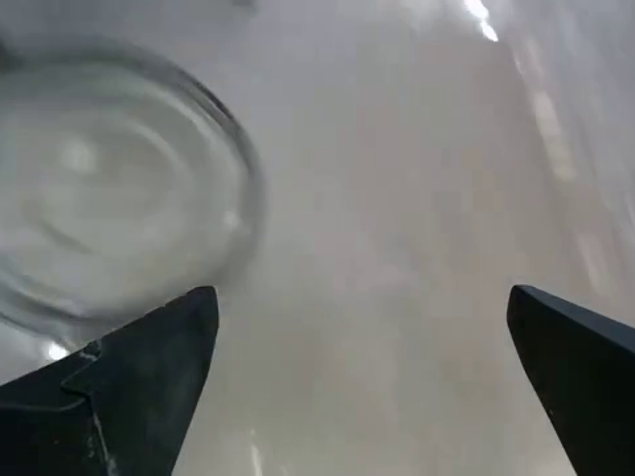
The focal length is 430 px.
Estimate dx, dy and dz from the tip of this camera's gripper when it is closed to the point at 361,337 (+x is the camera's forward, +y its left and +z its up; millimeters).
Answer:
(66, -3, -22)

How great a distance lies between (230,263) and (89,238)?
4.8 cm

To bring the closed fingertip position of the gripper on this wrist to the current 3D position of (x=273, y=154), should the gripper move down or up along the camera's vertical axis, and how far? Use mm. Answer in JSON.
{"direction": "up", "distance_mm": 53}

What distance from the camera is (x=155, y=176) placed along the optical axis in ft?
0.526

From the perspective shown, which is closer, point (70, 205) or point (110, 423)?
point (110, 423)

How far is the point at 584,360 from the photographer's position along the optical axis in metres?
0.079

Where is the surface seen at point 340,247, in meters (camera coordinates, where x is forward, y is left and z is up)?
(0.181, -0.010, -0.004)

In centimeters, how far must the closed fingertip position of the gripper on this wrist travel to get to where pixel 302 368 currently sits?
6.5

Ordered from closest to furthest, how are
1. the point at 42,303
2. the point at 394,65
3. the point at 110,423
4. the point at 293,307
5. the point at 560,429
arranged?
1. the point at 110,423
2. the point at 560,429
3. the point at 42,303
4. the point at 293,307
5. the point at 394,65

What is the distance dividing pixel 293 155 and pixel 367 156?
0.117 ft

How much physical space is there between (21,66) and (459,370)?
205 millimetres

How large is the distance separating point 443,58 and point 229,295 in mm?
171

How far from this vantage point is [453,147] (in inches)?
8.57

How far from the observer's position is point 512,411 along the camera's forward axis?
19.2 centimetres

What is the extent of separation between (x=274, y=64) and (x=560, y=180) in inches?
6.77

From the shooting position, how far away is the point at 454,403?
182 millimetres

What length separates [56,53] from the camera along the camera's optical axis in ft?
0.519

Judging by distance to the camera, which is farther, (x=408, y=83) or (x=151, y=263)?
(x=408, y=83)

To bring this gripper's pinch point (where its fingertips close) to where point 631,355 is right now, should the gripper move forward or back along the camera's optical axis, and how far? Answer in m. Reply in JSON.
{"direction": "back", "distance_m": 0.040}

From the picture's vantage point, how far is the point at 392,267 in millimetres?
187

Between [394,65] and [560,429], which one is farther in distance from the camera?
[394,65]

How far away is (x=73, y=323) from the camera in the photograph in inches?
5.50

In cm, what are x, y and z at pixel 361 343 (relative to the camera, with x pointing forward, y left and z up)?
(17.4, -1.8, -4.2)

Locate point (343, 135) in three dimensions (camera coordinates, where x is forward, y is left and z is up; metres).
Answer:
(0.195, -0.012, 0.046)

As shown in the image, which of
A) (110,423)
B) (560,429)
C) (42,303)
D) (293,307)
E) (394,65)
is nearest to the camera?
(110,423)

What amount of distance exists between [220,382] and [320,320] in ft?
0.143

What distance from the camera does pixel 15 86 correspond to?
151mm
